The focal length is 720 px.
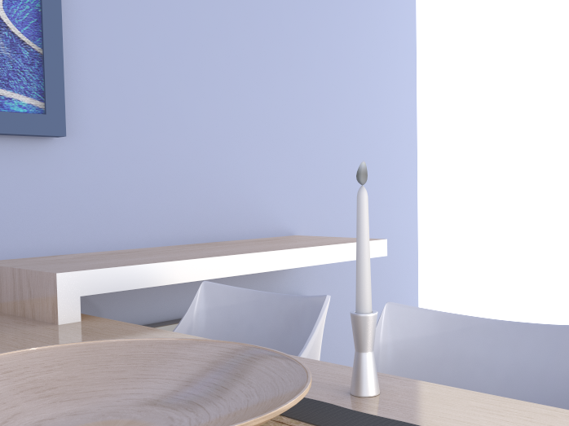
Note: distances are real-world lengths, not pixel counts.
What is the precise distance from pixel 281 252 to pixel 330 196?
2.99 feet

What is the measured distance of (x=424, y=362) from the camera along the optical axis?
1.43m

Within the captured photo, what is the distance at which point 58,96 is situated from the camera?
2.12 m

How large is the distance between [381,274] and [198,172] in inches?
46.1

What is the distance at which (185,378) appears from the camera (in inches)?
40.0

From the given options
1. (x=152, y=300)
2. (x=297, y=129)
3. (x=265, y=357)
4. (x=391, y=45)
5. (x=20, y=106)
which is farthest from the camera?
(x=391, y=45)

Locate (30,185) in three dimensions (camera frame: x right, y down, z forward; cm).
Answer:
(-74, -8, 214)

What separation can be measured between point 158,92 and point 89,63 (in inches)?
10.5

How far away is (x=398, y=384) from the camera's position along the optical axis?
1.12m

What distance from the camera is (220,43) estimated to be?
266cm

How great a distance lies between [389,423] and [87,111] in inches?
64.9

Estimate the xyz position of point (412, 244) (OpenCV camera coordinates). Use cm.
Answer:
(63, 16, 355)

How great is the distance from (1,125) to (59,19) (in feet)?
1.20

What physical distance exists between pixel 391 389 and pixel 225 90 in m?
1.78

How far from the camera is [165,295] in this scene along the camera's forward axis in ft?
8.16

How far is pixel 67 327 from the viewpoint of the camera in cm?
168

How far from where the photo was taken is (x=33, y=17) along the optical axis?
2072 millimetres

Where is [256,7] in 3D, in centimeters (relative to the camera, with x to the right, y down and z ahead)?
(-11, -78, 278)

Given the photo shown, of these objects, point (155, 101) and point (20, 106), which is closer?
point (20, 106)

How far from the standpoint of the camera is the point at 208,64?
2.62m

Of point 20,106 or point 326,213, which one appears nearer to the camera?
point 20,106

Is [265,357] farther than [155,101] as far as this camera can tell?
No

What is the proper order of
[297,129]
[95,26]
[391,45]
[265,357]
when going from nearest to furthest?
[265,357]
[95,26]
[297,129]
[391,45]
